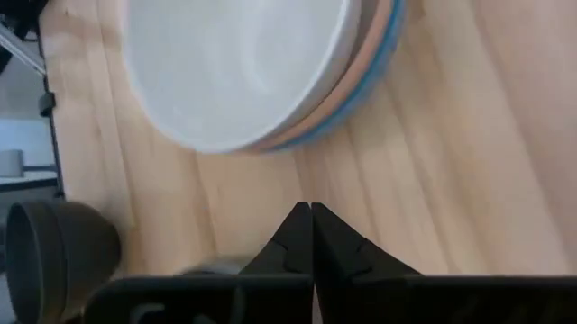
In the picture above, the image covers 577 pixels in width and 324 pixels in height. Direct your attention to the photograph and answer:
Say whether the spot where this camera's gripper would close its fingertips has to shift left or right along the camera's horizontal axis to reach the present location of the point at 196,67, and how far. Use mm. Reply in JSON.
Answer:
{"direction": "left", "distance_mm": 70}

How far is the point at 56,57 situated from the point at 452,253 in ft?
2.06

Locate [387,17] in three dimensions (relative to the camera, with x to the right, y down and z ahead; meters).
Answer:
(0.044, -0.064, 0.127)

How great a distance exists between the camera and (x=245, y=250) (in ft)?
0.90

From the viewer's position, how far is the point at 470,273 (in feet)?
0.58

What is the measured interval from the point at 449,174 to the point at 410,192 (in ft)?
0.09

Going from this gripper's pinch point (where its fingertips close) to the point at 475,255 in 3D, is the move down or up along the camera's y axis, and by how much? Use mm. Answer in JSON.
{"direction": "down", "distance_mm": 37}

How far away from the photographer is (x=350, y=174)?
0.22 metres

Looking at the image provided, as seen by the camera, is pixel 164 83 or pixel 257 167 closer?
pixel 164 83

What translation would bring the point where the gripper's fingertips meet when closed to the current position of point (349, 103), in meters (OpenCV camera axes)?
(0.021, -0.049, 0.038)

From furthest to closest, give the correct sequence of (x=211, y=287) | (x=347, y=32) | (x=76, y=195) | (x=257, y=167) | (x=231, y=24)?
(x=76, y=195), (x=257, y=167), (x=231, y=24), (x=347, y=32), (x=211, y=287)

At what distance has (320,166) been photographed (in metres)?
0.23

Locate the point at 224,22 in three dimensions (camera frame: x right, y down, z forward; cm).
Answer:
(-4.4, -9.9, 20.2)

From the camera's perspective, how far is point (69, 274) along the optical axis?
12.38 inches

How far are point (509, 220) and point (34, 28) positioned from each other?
74.0 cm

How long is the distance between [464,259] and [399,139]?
8.6 centimetres

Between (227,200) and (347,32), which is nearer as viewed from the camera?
(347,32)

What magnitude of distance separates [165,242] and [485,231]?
31.1 centimetres

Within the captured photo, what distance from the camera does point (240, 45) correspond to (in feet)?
0.66

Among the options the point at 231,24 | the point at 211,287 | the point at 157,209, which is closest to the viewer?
the point at 211,287

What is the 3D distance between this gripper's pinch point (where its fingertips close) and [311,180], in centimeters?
12.8

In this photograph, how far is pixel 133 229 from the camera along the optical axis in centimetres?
37.2

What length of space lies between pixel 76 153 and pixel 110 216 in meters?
0.13

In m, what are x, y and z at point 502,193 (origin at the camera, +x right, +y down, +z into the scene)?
(0.126, 0.017, 0.170)

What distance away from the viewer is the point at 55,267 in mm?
300

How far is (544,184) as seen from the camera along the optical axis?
160 millimetres

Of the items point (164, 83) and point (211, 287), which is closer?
point (211, 287)
